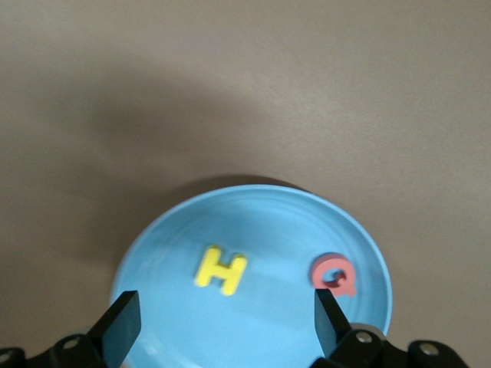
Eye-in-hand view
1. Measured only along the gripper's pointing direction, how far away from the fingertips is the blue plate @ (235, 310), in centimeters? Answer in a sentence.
Depth-wise, along the approach, the blue plate @ (235, 310) lies in front of the fingers by 6.3 cm.
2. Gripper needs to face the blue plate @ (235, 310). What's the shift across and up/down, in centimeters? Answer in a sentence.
In the plane at right angles to the fingers, the tool must move to align with the blue plate @ (235, 310) by 0.3 cm to the right and 4.6 cm down.
